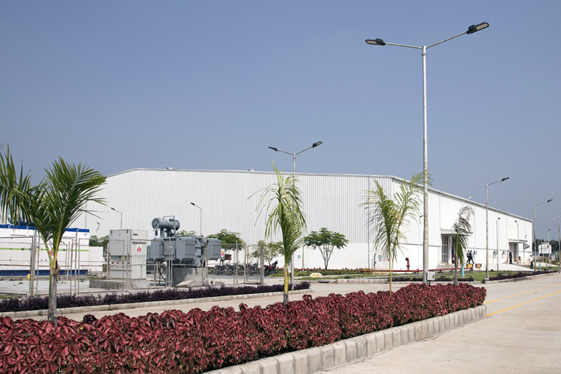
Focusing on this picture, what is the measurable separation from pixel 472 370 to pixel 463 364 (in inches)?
19.5

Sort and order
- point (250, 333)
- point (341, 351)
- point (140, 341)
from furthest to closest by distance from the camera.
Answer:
1. point (341, 351)
2. point (250, 333)
3. point (140, 341)

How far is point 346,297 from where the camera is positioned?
36.1ft

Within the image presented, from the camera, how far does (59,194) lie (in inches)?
309

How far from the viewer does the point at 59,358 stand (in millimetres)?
5250

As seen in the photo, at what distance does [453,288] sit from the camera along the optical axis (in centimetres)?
1618

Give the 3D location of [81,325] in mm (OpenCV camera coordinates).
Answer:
(-2060, 1437, 5950)

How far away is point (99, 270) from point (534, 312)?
35.5 meters

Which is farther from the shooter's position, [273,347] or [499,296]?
[499,296]

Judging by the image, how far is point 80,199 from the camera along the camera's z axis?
7.97 m

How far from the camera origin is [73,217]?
328 inches

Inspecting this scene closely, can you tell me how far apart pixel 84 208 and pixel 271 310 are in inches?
122

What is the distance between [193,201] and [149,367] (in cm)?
6376

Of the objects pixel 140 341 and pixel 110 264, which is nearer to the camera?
pixel 140 341

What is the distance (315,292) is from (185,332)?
74.2 ft

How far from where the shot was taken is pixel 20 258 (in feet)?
128

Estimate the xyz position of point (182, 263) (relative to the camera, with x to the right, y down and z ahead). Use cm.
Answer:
(-492, 384, 2908)

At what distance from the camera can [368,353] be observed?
10.1 m

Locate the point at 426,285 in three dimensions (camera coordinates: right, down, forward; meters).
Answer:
(3.80, 2.58, 15.37)

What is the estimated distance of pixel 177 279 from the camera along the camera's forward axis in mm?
29056

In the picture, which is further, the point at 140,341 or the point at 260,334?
the point at 260,334

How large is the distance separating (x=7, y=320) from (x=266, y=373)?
10.9ft

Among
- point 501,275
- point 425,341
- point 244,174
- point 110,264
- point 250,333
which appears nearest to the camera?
point 250,333
